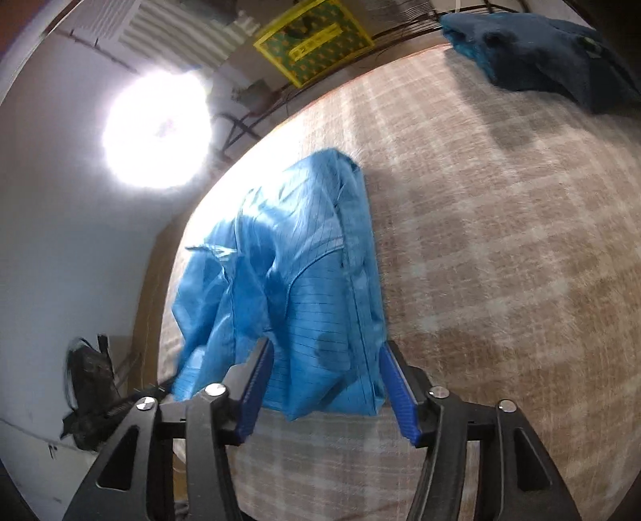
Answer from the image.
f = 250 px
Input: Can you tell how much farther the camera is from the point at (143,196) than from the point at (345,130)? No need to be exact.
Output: 64 in
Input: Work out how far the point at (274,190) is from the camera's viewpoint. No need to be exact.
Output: 9 in
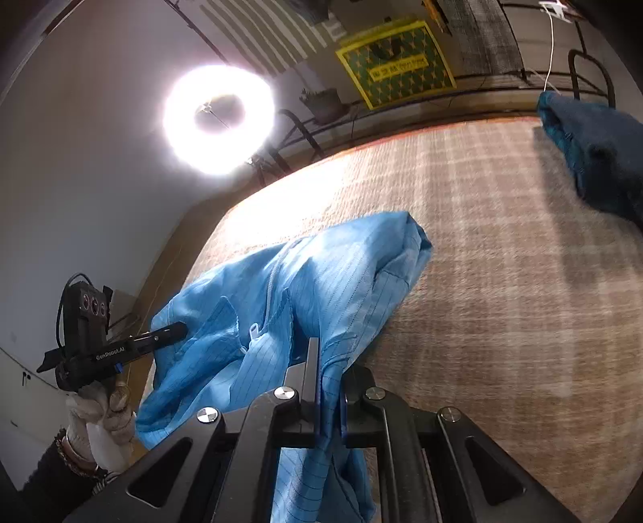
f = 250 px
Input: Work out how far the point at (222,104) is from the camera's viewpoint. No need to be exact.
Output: 20 in
